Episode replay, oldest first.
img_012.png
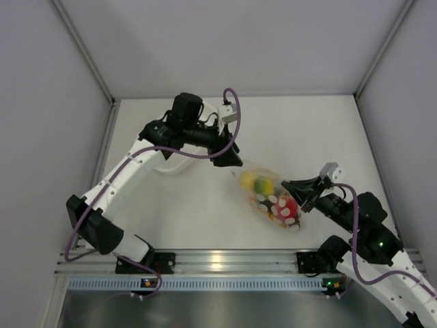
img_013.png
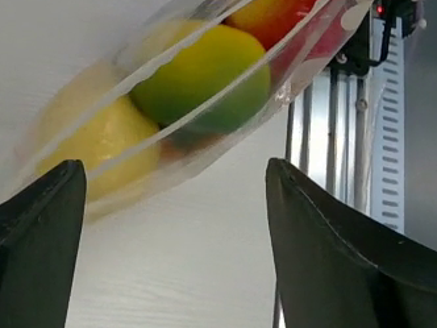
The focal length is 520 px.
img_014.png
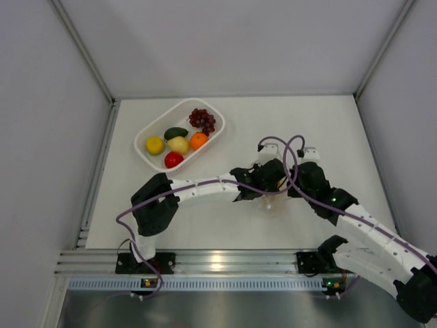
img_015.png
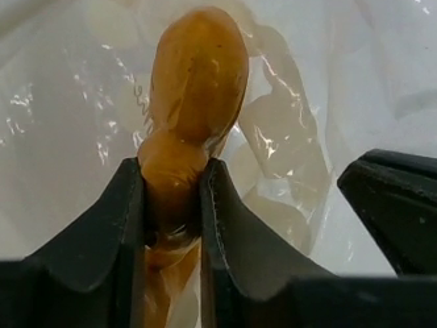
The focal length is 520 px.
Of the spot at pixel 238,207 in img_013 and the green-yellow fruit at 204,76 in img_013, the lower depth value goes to the green-yellow fruit at 204,76 in img_013.
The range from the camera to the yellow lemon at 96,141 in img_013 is 26.7 cm.
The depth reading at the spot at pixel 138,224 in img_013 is 43.4 cm.
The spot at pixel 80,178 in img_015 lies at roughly 21.8 cm from the camera.
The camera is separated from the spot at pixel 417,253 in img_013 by 8.7 cm.
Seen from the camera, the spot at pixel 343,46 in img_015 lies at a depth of 26.0 cm.
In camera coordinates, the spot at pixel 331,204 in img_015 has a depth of 27.0 cm.
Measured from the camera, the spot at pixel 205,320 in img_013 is 44.4 cm away.
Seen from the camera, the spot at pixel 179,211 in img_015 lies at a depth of 12.4 cm.
